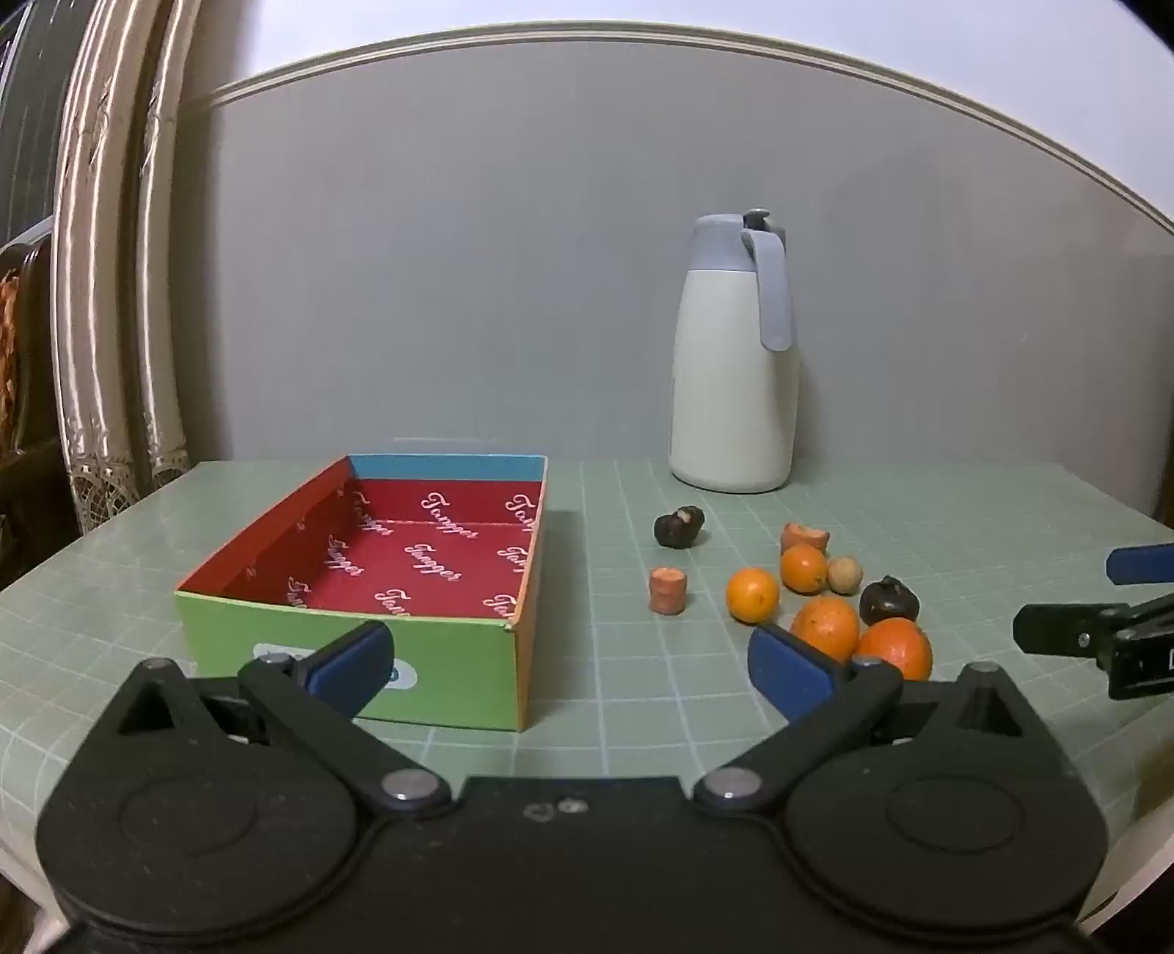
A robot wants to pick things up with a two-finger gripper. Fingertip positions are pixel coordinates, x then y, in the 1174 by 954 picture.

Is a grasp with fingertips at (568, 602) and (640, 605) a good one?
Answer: No

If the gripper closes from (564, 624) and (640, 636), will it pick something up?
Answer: No

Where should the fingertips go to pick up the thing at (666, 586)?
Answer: [[632, 593], [701, 599]]

